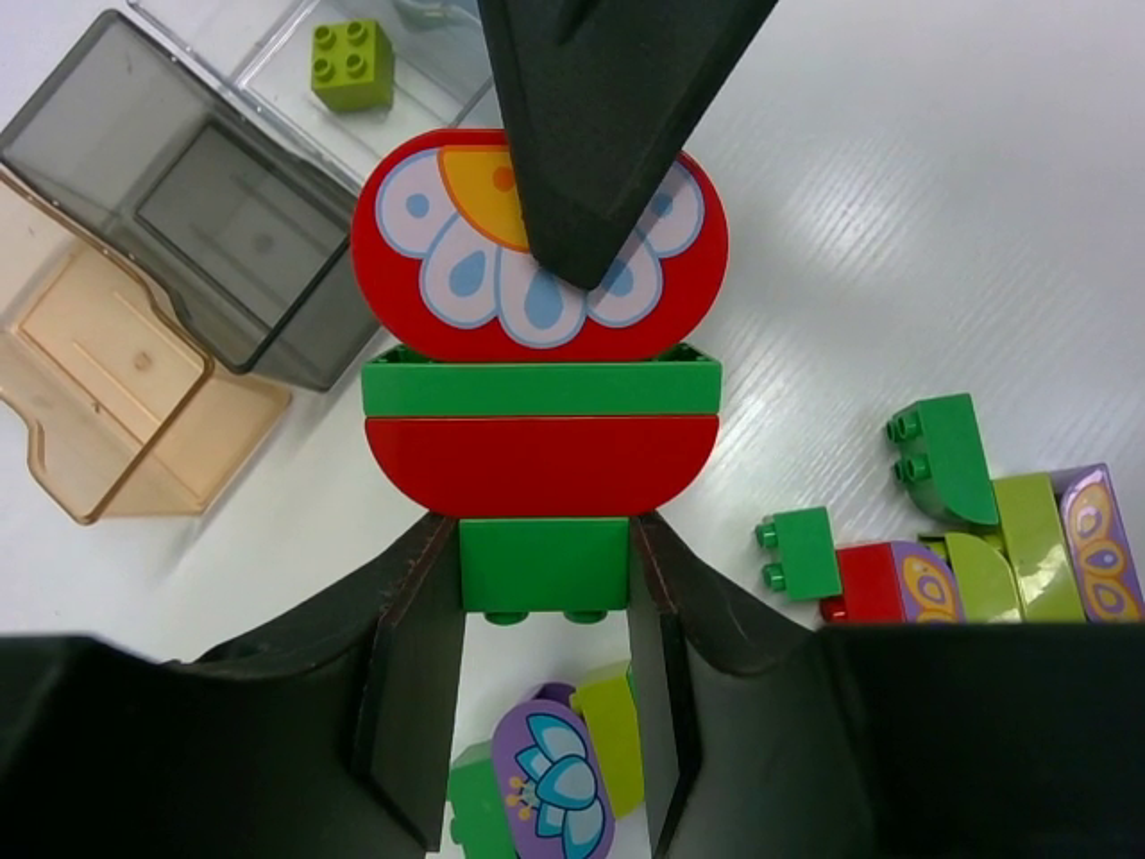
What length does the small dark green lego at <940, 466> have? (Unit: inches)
1.8 inches
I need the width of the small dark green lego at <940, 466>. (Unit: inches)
1.2 inches
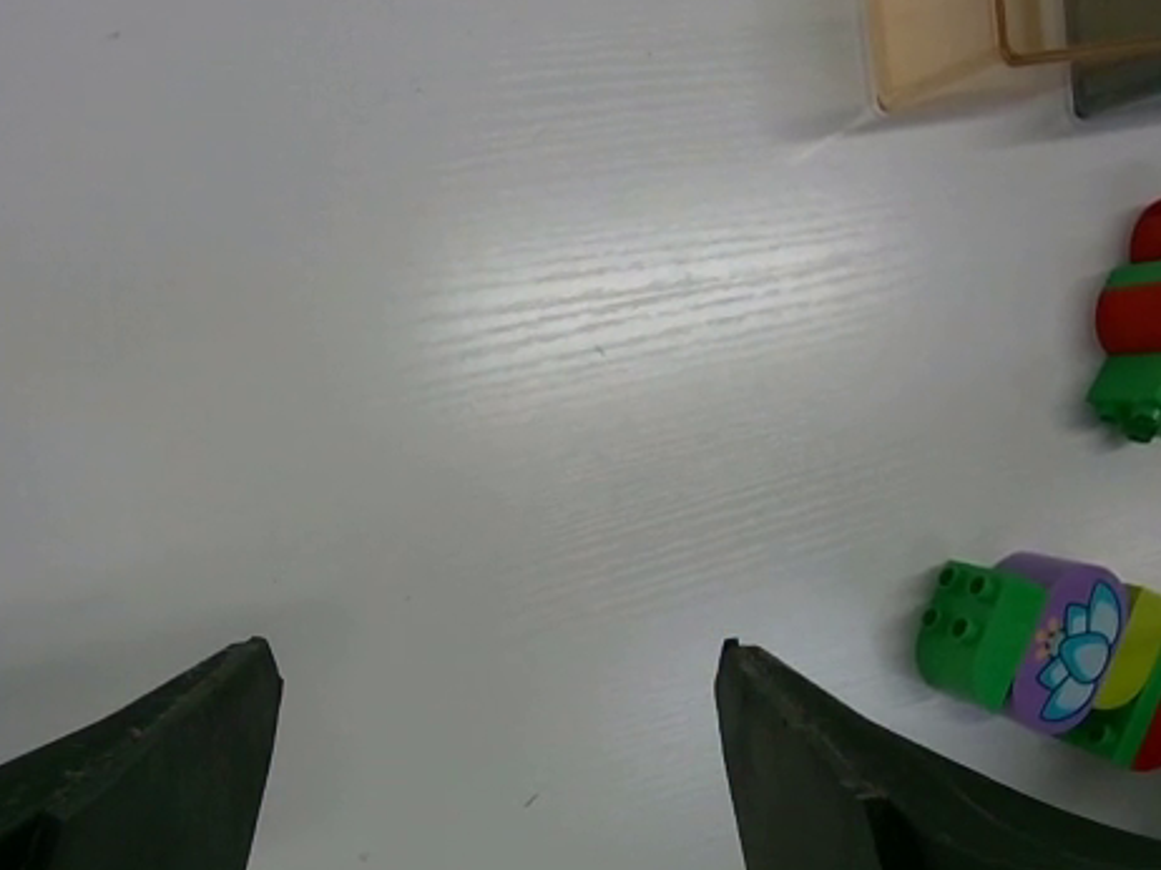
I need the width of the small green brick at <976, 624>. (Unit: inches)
1.4 inches
